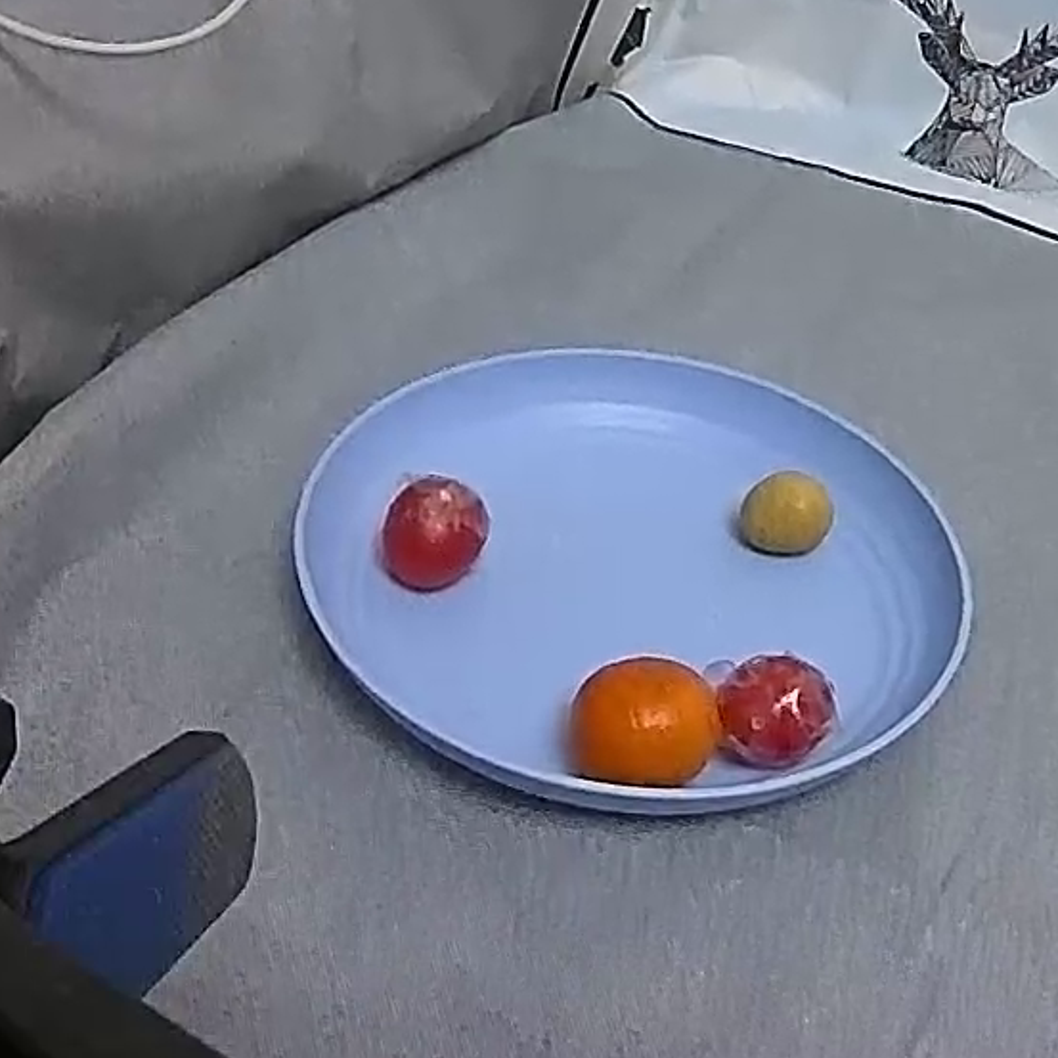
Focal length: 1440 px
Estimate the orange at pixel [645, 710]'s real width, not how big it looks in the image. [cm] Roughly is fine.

roughly 4 centimeters

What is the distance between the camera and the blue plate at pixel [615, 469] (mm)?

Somewhere near 471 millimeters.

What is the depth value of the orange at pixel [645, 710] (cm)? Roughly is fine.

Somewhere near 35 centimeters.

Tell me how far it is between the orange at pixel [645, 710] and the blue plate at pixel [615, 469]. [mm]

Approximately 132 millimeters.

